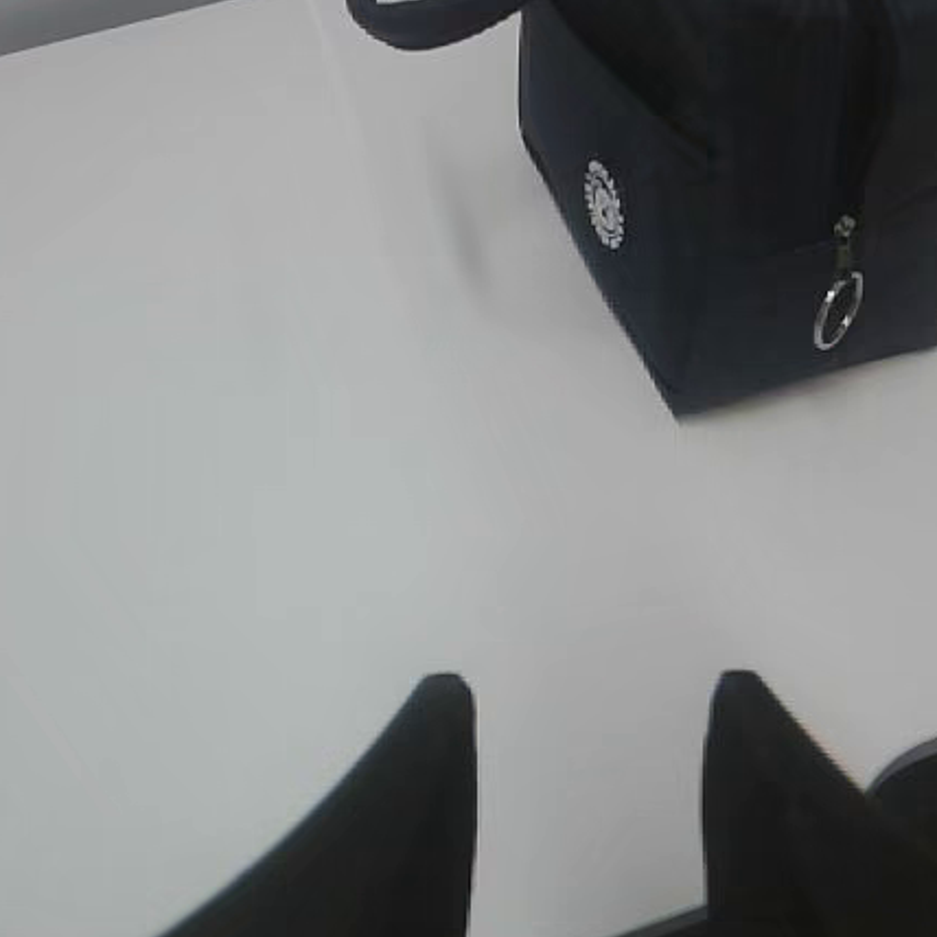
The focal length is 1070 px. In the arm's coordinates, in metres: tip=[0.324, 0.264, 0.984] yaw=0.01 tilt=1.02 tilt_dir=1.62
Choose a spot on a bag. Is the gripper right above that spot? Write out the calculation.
Bag: pixel (743, 174)
Going straight down, the gripper lands: below the picture
Gap right in the picture ≈ 0.048 m
Gap up in the picture ≈ 0.248 m
Picture right, in the arm's axes = (cos(yaw), sin(yaw)) = (cos(0.01), sin(0.01)) = (1.000, 0.010)
Picture up, in the arm's axes = (-sin(yaw), cos(yaw)) = (-0.010, 1.000)
Move = gap right × picture right + gap up × picture up = 0.048 × (1.000, 0.010) + 0.248 × (-0.010, 1.000) = (0.046, 0.248) m
Target = tip + move = (0.324, 0.264) + (0.046, 0.248) = (0.370, 0.512) m
Length of the move = √(0.046² + 0.248²) = 0.252 m
Lined up (within 0.02 m)? 0.252 ≥ 0.02, so no
